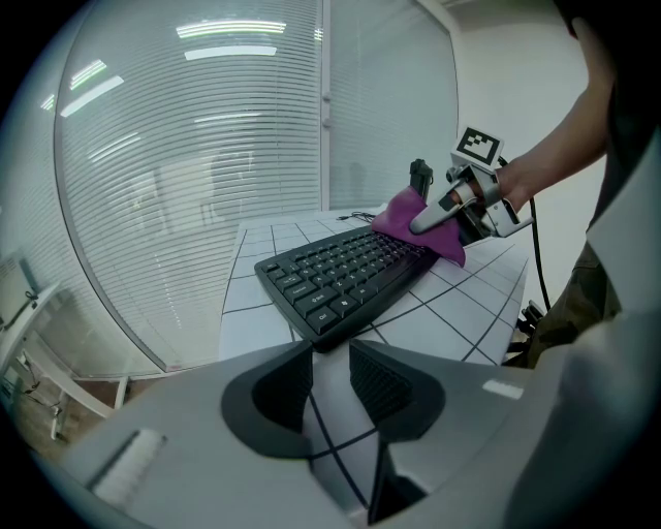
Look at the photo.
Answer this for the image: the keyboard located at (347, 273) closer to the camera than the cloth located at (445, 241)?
yes
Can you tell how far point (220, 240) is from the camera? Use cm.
about 50.6 centimetres
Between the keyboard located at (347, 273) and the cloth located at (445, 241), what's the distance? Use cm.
about 17.1 centimetres
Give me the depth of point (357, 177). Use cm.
about 63.5 centimetres
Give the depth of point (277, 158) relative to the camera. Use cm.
about 46.8 centimetres
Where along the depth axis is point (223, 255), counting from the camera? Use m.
about 0.535 metres
